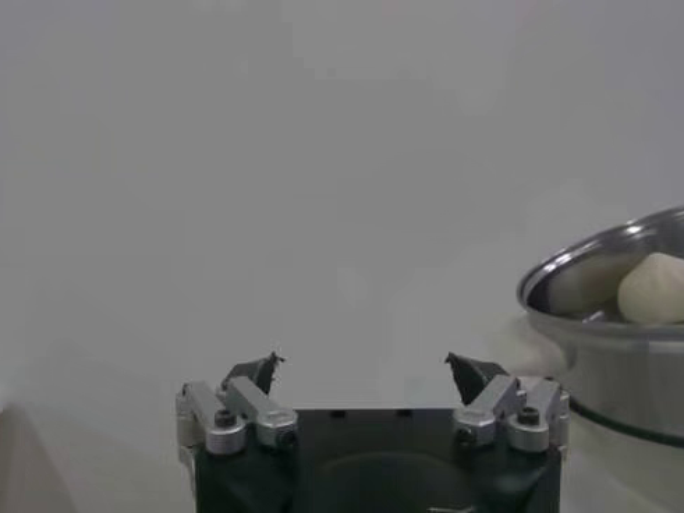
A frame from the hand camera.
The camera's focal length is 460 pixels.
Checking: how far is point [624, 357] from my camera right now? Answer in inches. That's 10.7 inches.
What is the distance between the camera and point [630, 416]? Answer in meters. Roughly 0.281 meters from the viewpoint.
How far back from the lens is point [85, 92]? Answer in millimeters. About 603 millimeters from the camera.
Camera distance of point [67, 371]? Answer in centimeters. Point [67, 371] sits about 64.9 centimeters away.
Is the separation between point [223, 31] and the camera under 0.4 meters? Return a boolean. False
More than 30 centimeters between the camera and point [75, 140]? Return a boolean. True
